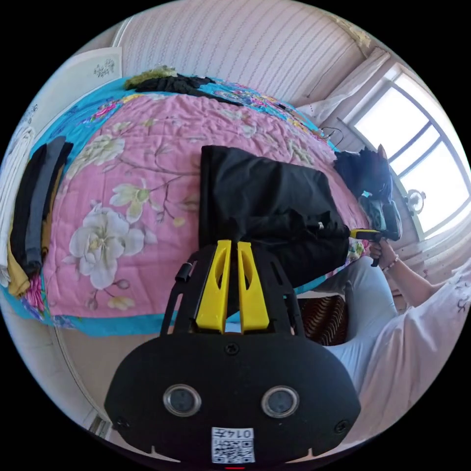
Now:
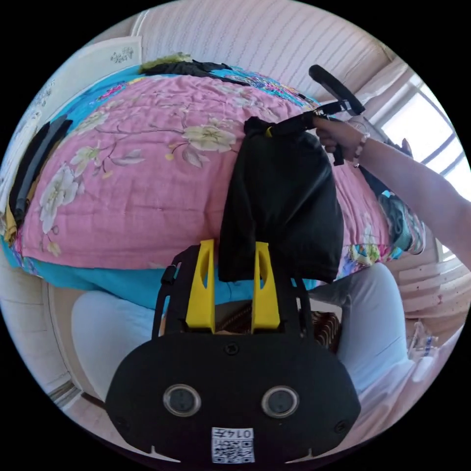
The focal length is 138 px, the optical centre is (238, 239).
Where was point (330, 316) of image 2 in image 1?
[338, 298]
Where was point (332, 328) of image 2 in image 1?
[340, 310]
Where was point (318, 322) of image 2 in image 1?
[329, 304]
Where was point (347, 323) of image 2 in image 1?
[352, 302]
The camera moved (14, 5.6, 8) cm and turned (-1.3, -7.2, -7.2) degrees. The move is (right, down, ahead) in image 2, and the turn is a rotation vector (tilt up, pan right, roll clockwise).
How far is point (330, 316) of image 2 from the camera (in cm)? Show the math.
Match in image 1: (338, 298)
Lens distortion: too large to triangulate
Depth ≈ 27.9 cm
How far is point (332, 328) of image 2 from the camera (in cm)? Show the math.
Match in image 1: (340, 310)
Lens distortion: too large to triangulate
Depth ≈ 25.7 cm
